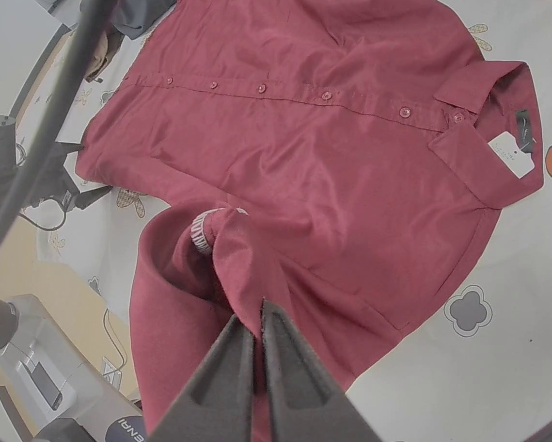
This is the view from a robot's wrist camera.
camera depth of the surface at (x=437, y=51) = 0.216 m.
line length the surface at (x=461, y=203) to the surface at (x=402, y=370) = 0.169 m.
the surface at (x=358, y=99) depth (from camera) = 0.257 m.
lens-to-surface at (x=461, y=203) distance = 0.214 m.
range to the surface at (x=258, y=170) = 0.285 m.
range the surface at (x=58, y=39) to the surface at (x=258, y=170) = 3.314 m.
